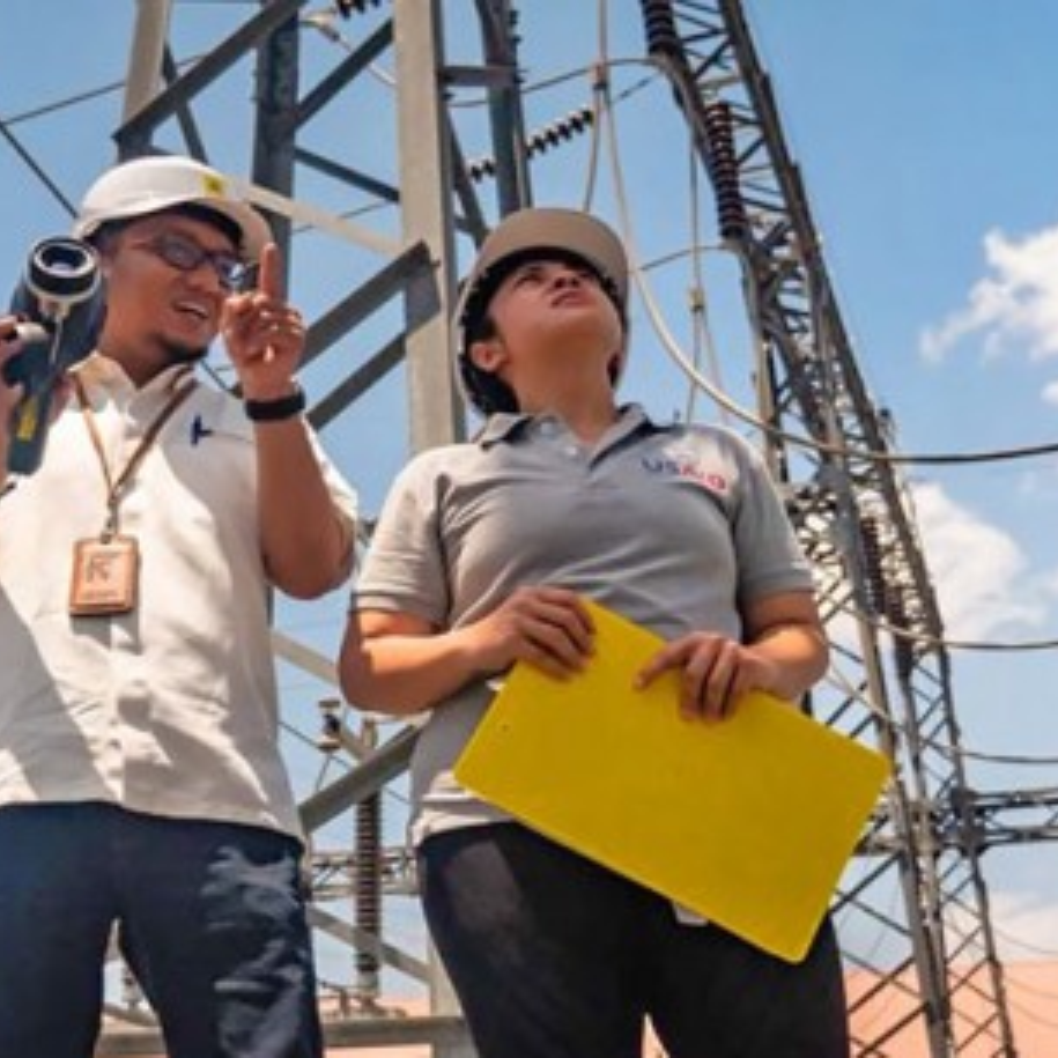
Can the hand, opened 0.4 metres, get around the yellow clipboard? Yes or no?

yes

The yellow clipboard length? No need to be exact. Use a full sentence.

At full length, the yellow clipboard measures close to 0.4 metres.

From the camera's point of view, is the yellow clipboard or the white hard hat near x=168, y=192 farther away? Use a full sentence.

Between the white hard hat near x=168, y=192 and the yellow clipboard, the object deeper in the scene is the white hard hat.

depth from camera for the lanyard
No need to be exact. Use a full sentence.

From the look of it, the lanyard is 2.1 metres from the camera.

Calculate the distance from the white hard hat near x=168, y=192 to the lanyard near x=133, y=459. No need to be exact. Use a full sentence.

A string stretched from the white hard hat near x=168, y=192 to the lanyard near x=133, y=459 would measure 0.4 metres.

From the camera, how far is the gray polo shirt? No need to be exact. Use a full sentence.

The image puts the gray polo shirt at a depth of 1.9 metres.

